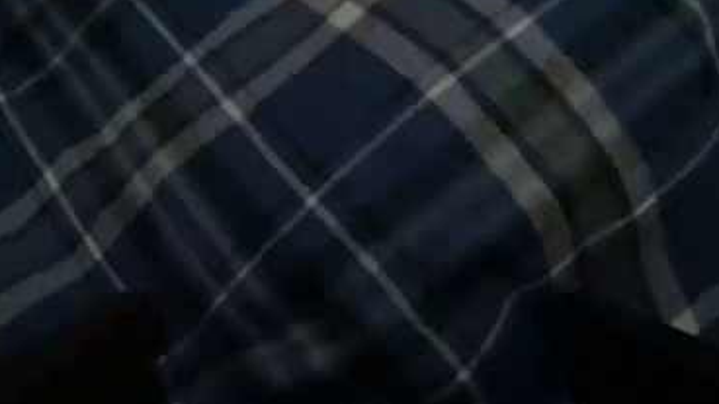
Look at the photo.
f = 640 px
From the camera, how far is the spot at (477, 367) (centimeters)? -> 11.5 centimeters
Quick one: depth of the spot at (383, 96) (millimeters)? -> 124 millimeters
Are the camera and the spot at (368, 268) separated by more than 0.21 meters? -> no
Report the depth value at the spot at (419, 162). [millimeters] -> 120 millimeters
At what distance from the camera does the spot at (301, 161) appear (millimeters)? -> 120 millimeters
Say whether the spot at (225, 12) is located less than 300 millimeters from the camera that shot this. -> yes
